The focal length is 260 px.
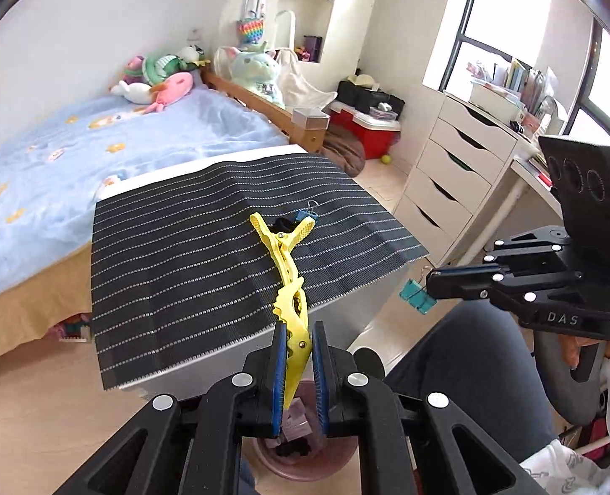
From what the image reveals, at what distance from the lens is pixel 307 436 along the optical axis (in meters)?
0.50

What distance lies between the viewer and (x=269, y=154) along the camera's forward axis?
471mm

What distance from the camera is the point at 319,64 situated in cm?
134.6

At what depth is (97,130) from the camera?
0.67 meters

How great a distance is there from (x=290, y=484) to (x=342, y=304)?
0.53 meters

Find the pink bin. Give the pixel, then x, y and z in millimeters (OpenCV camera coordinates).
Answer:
[338,465], at (65, 401, 350)

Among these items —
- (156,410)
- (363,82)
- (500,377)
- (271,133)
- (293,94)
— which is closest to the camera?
(156,410)

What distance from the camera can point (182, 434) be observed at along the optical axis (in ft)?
0.18

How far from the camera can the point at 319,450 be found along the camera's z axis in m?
0.47

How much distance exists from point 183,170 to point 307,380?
44.9 cm

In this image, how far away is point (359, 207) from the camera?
1.278 feet

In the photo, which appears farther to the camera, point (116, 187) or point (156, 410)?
point (116, 187)

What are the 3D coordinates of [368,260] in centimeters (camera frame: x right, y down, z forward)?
(7.9, 1.6, 31.4)

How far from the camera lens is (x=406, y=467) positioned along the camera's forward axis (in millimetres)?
39

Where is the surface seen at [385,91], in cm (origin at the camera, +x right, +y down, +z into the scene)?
(56.7, -111.4, 152.8)

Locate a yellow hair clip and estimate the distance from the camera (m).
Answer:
[286,276], 0.132 m

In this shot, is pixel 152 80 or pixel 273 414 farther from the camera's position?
pixel 152 80

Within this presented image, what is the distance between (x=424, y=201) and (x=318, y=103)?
713mm

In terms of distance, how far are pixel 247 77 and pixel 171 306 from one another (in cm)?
115.9
